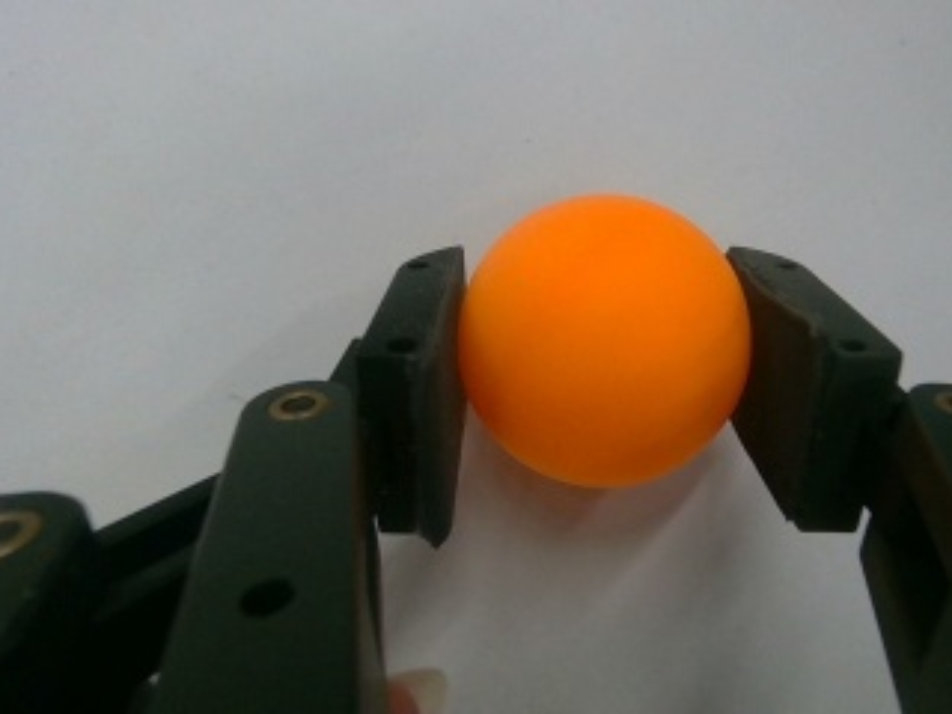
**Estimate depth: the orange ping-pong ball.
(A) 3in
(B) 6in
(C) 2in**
A

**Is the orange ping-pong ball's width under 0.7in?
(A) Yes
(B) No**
B

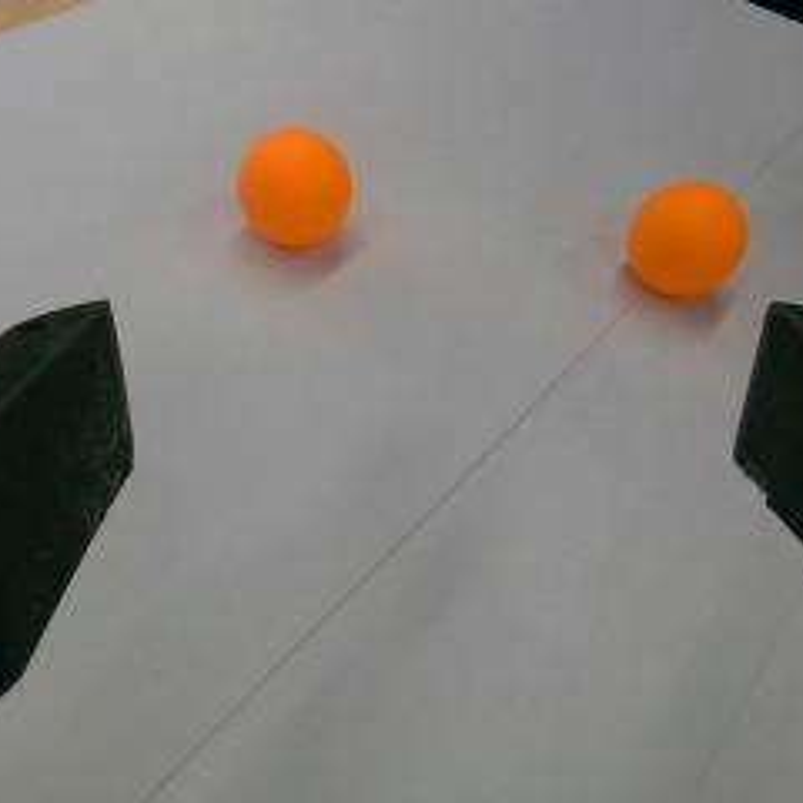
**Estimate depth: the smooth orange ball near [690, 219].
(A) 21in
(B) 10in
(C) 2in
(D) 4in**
B

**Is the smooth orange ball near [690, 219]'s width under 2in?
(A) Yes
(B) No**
A

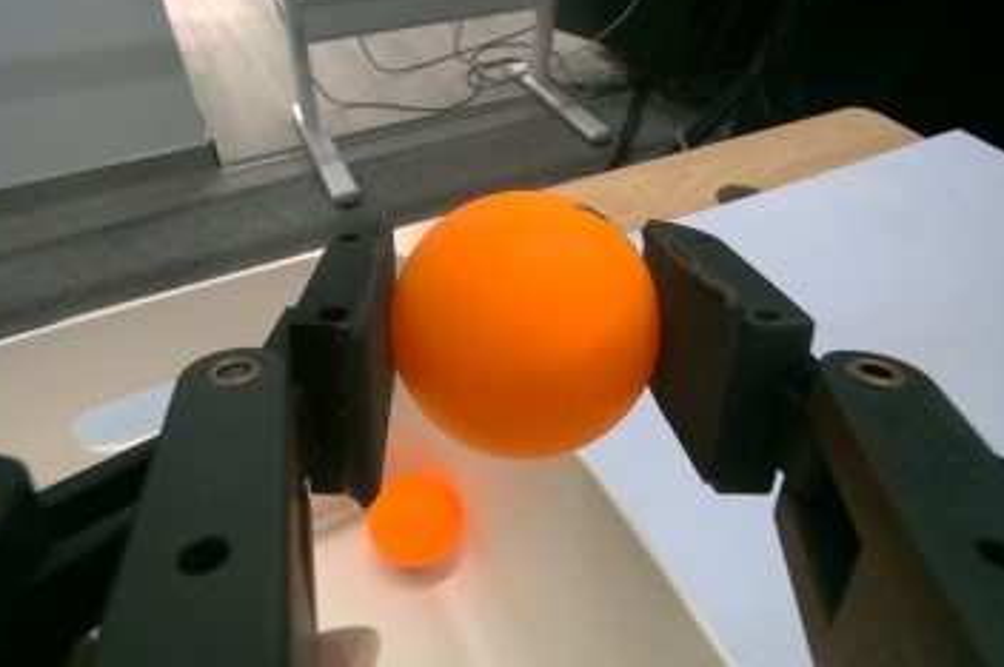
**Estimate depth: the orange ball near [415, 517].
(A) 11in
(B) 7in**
A

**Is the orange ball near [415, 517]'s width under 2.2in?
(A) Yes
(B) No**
A

